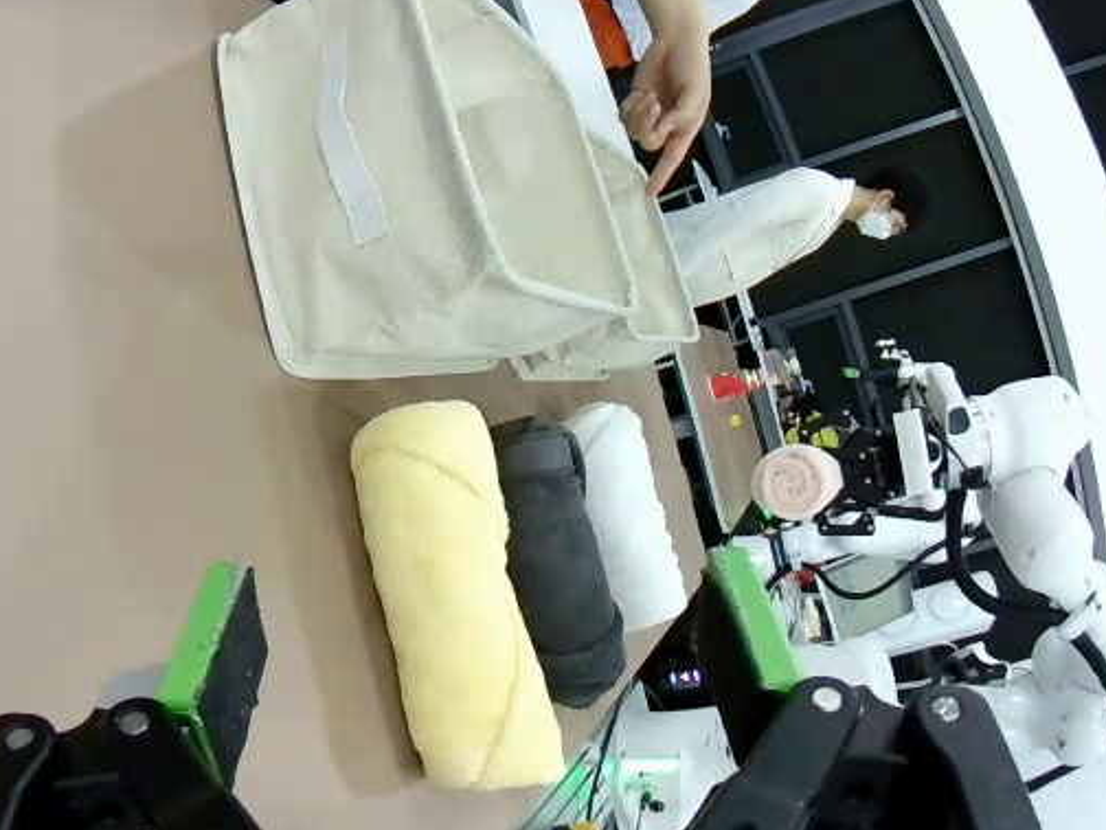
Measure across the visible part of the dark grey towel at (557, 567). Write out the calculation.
Actual span ≈ 20.8 cm
Edge pixels: (521, 419), (590, 703)
Span in the image = √((590 − 521)² + (703 − 419)²) = 292 px
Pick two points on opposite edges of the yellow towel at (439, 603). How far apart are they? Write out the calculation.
Actual span ≈ 6.9 cm
Edge pixels: (387, 616), (511, 587)
Span in the image = √((511 − 387)² + (616 − 587)²) = 127 px
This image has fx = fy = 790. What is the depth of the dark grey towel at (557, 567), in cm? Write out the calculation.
Depth = focal length × actual span / span in the image = 790 × 20.8 / 292 = 56.3 cm
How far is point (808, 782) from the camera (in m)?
0.079
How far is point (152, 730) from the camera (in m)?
0.089
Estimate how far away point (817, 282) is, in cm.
415.2
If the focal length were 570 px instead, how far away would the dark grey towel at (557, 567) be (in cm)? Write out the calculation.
Depth = focal length × actual span / span in the image = 570 × 20.8 / 292 = 40.6 cm
